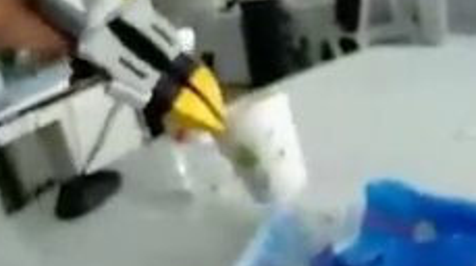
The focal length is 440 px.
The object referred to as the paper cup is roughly 92 millimetres long.
